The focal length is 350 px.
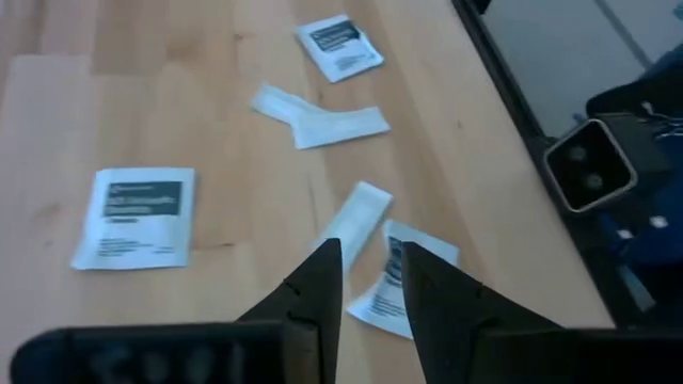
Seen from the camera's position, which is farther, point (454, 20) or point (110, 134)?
point (454, 20)

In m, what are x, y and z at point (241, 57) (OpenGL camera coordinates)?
(-0.070, 0.095, -0.236)

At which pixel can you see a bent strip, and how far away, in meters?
(318,117), 0.222 meters

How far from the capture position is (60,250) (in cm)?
16.6

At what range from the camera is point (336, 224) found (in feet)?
0.626

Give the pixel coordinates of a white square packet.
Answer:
[383, 302]

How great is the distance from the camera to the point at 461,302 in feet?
0.222

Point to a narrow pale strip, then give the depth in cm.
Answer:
(355, 218), 19.4 cm

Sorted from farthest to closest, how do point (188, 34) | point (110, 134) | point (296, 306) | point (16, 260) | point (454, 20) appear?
point (454, 20) → point (188, 34) → point (110, 134) → point (16, 260) → point (296, 306)

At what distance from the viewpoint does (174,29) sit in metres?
0.239

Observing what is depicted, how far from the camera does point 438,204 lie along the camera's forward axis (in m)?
0.206

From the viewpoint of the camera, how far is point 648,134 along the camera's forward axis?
0.592 ft

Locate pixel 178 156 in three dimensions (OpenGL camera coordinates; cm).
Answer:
(-9.5, 2.2, -19.7)

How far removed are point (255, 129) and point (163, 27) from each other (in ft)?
0.355

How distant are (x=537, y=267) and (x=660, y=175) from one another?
7.4 centimetres

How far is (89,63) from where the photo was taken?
0.216m

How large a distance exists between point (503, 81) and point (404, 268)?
0.219 m

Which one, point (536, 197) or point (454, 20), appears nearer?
point (536, 197)

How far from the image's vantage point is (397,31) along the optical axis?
0.270m

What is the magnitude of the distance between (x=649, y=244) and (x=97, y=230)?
29.6 centimetres
